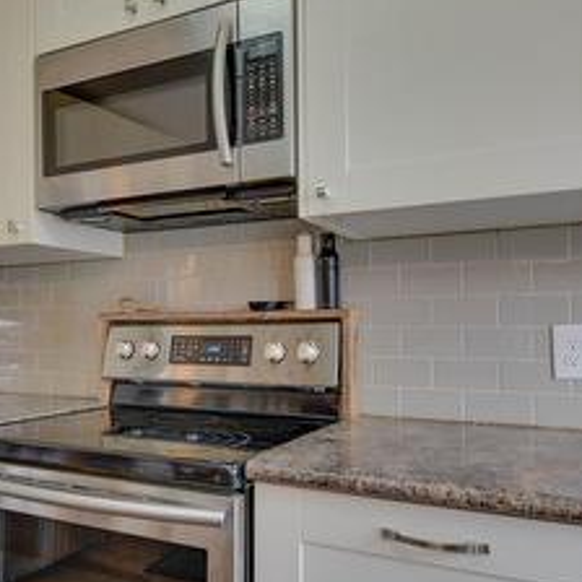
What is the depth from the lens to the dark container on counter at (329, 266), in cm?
164.4
